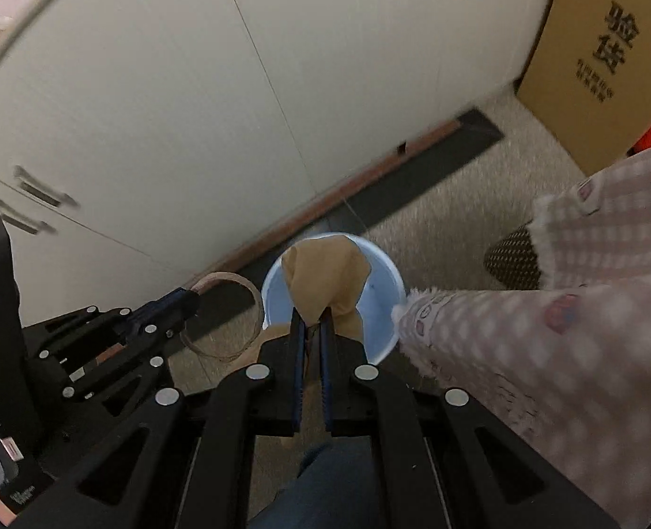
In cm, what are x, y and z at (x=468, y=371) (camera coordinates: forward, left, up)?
(22.4, -12.7, -9.7)

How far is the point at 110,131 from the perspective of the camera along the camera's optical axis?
10.44 inches

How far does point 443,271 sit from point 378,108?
43.2cm

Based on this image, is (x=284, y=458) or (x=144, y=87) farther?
(x=284, y=458)

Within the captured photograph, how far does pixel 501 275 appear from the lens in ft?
1.336

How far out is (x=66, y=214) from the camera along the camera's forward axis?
311 mm

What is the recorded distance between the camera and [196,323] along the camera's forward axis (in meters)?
0.785

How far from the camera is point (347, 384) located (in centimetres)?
8.0

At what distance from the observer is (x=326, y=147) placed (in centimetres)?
58.1

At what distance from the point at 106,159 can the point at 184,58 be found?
17.5 centimetres

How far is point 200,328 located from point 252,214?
1.261ft

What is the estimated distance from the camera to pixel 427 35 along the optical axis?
1.312 ft

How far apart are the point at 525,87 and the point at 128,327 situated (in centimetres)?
121.8

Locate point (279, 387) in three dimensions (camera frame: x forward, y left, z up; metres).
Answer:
(0.080, 0.013, -0.036)

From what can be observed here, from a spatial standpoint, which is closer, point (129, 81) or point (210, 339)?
point (129, 81)

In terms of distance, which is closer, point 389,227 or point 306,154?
point 306,154

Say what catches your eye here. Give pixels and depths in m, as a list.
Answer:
- crumpled brown paper bag [324, 278]: 0.124 m

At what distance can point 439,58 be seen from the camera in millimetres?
479
